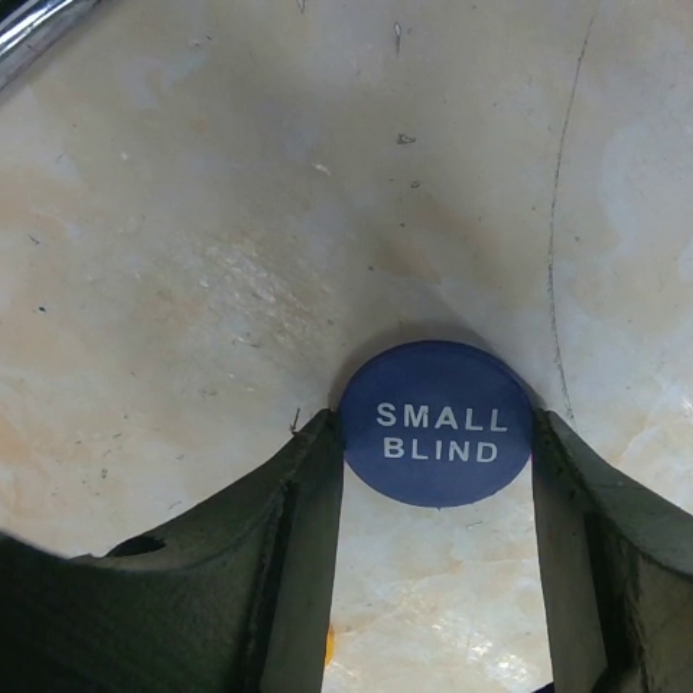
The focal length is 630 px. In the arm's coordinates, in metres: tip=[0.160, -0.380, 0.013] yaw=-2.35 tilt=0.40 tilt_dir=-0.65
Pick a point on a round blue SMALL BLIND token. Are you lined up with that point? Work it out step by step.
Round blue SMALL BLIND token: at (435, 404)
Where the gripper would land: (438, 427)
Offset right in the picture: about -0.001 m
Offset up in the picture: about 0.009 m
Picture right, in the arm's axes = (cos(yaw), sin(yaw)) = (cos(-2.35), sin(-2.35)) = (-0.703, -0.711)
Picture up, in the arm's axes = (-sin(yaw), cos(yaw)) = (0.711, -0.703)
Move = offset right * picture right + offset up * picture up = -0.001 * (-0.703, -0.711) + 0.009 * (0.711, -0.703) = (0.007, -0.006) m
Target = tip + move = (0.160, -0.380) + (0.007, -0.006) = (0.167, -0.386) m
Distance to move = sqrt(0.007^2 + (-0.006)^2) = 0.009 m
Lined up (within 0.02 m)? 0.009 < 0.02, so yes
